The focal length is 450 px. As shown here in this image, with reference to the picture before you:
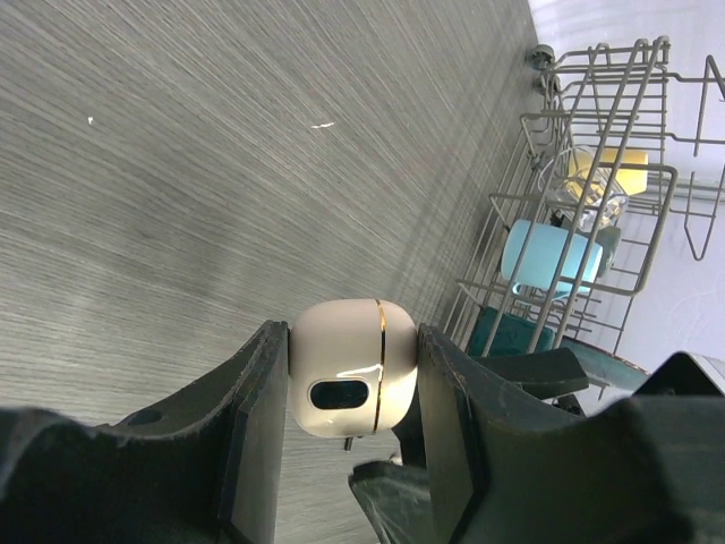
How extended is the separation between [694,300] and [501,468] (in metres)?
0.919

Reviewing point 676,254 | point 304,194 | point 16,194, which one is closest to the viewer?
point 16,194

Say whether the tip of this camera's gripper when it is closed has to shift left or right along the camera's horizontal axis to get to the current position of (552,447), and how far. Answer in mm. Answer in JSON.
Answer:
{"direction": "right", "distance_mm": 23}

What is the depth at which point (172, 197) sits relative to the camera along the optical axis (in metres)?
0.248

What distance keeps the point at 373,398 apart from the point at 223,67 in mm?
209

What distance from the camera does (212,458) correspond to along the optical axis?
0.069m

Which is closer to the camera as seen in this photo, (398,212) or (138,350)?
(138,350)

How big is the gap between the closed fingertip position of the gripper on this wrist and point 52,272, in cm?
15.7

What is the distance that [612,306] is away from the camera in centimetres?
83.4

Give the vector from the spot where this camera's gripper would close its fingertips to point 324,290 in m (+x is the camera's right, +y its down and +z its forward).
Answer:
(-0.029, -0.005, 0.222)

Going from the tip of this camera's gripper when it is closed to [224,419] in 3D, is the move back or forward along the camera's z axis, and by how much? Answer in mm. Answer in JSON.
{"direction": "back", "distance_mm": 75}

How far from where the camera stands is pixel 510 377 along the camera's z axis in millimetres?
215

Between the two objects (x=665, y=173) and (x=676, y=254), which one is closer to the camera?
(x=665, y=173)

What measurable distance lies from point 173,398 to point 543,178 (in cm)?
60.6

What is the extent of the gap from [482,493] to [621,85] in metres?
0.545

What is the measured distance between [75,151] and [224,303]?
0.409 ft

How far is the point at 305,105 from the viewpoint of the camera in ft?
1.010

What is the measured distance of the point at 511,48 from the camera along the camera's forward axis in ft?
1.774

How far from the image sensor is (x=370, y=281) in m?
0.422

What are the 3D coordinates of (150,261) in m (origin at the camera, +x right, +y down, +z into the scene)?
(-0.119, -0.007, 0.246)

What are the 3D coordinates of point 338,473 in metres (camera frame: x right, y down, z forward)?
(-0.026, 0.204, 0.456)

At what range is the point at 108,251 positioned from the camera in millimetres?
227

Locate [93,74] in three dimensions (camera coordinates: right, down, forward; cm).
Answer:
(-12.5, -9.2, 20.3)

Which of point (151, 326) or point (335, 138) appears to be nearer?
point (151, 326)

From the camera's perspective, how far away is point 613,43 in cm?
60.0

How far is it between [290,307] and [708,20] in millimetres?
596

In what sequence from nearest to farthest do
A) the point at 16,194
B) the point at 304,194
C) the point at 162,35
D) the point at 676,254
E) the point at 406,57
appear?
the point at 16,194 < the point at 162,35 < the point at 304,194 < the point at 406,57 < the point at 676,254
